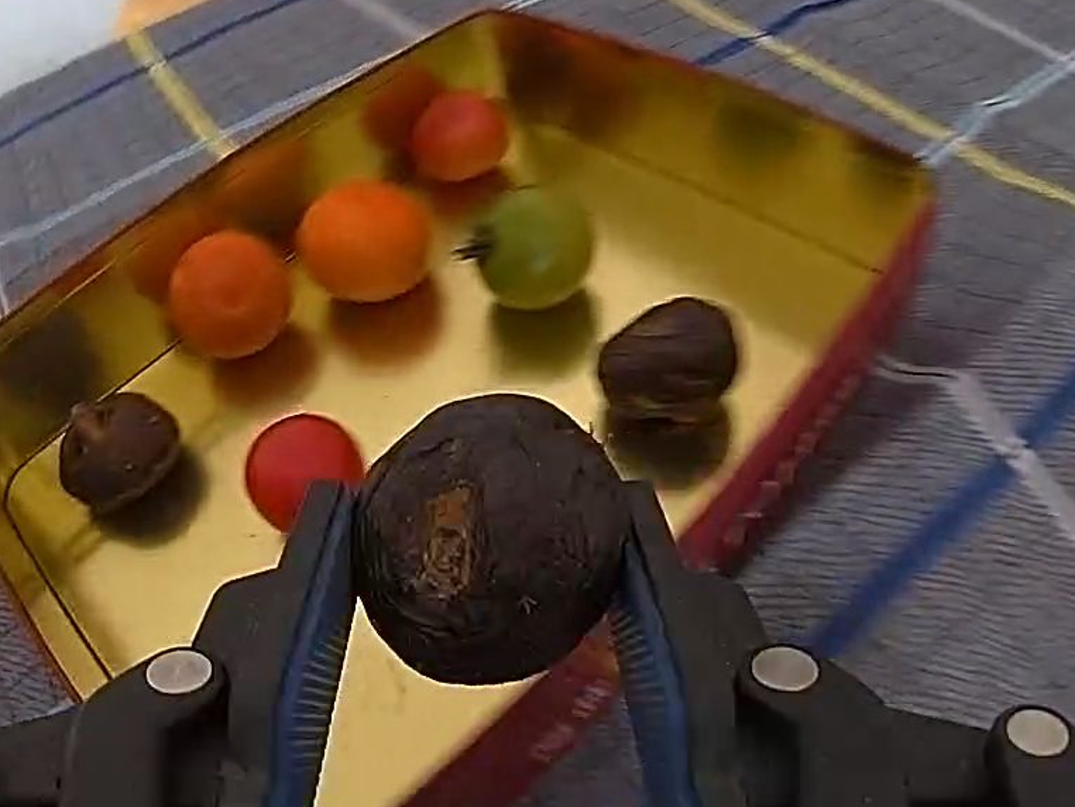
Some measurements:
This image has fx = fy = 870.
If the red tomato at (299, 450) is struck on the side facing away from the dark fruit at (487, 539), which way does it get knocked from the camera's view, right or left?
right
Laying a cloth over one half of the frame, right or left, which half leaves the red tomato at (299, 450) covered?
left
